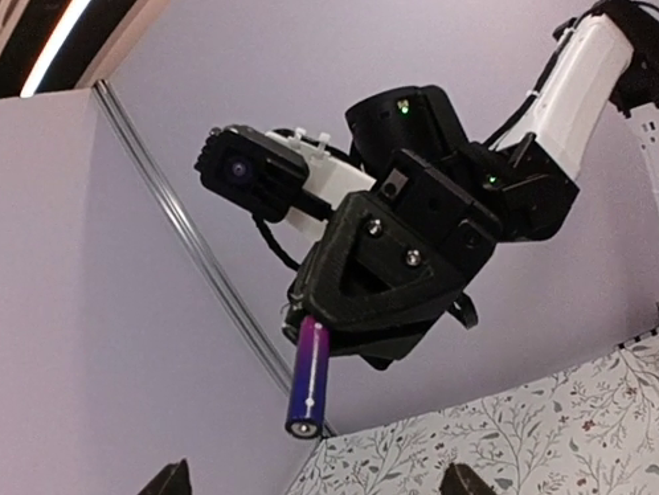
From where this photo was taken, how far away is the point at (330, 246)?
About 17.1 cm.
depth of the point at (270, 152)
About 21.4 cm.
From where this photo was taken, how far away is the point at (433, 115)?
About 28.1 cm.
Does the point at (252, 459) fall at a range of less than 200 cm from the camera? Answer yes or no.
Yes.
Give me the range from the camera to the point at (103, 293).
About 71.4 cm.
